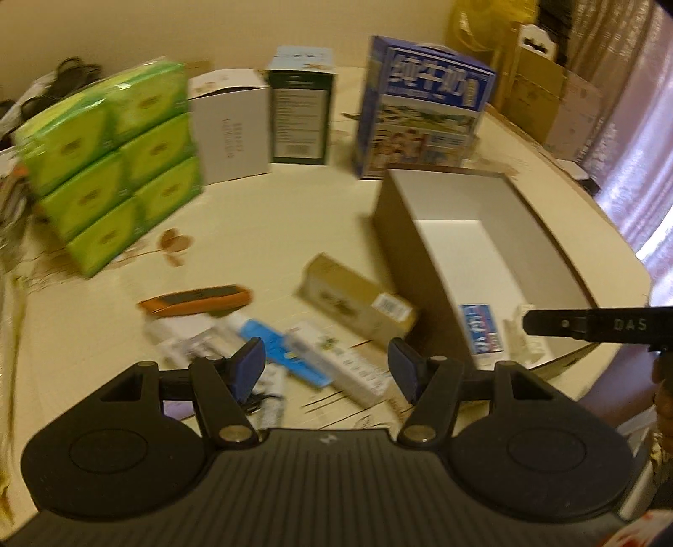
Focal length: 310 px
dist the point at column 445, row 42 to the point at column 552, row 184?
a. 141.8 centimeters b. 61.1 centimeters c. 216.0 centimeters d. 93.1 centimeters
d
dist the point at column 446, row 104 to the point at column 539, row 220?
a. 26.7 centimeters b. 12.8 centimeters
a
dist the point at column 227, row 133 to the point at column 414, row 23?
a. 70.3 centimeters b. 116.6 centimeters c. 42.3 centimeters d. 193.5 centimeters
b
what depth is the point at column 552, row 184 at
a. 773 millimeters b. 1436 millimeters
a
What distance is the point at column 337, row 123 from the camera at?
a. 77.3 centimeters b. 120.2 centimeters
a
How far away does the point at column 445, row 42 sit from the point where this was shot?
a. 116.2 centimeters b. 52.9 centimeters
a
